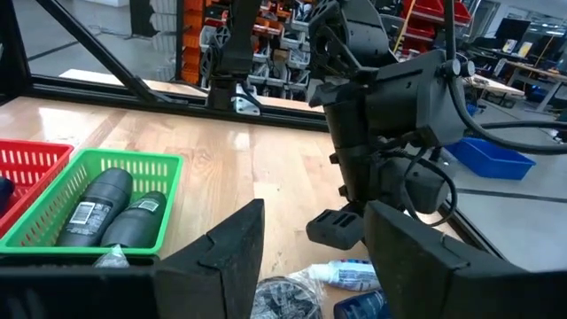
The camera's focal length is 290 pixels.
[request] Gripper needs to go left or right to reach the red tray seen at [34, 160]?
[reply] Left.
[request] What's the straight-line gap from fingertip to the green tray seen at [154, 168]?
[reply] 298 mm.
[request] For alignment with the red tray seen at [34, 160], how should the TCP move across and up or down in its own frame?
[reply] 301 mm to the left, then 60 mm down.
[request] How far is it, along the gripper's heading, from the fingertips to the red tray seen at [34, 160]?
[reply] 209 mm.
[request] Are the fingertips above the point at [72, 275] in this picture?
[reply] Yes.
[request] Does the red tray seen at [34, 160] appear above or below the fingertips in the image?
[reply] Above.
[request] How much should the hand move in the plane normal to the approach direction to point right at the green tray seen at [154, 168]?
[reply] 173 mm to the left, then 78 mm down.
